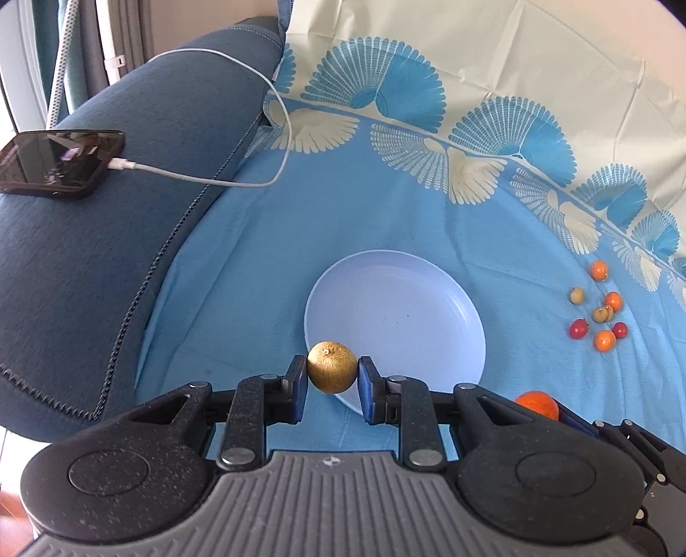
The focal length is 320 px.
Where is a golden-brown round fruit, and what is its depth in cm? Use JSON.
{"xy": [332, 371], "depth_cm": 12.9}
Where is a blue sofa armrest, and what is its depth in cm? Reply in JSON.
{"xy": [106, 223], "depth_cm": 20.2}
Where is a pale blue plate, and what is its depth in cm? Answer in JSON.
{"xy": [412, 309], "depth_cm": 34.3}
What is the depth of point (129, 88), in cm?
25.1
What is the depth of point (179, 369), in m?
0.266
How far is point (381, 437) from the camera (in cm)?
26.7
